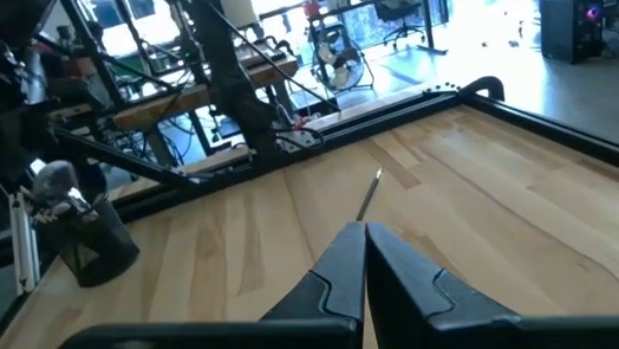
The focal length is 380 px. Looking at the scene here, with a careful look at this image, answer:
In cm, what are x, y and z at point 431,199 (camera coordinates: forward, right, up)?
(46.2, 14.9, -3.0)

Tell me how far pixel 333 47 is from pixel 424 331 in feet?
14.275

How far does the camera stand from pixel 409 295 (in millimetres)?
66

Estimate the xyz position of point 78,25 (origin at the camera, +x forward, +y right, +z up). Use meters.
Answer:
(1.593, -0.922, 0.596)

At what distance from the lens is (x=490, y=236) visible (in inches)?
14.79

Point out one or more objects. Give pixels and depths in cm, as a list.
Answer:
- brush (370, 193): 51.3 cm

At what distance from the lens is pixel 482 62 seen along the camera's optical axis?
11.759ft

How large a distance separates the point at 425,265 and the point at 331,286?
0.021 m

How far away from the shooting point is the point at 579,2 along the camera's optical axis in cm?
275.6

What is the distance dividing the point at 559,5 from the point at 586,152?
3.220m

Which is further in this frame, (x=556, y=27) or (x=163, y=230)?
(x=556, y=27)

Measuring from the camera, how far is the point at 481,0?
14.355 feet

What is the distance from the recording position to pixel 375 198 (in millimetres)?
499

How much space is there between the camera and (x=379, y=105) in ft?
2.479

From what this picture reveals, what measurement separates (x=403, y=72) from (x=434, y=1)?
120.8cm

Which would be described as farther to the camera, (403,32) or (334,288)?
(403,32)

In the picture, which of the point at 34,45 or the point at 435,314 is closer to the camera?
the point at 435,314

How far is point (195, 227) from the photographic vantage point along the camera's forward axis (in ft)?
1.884
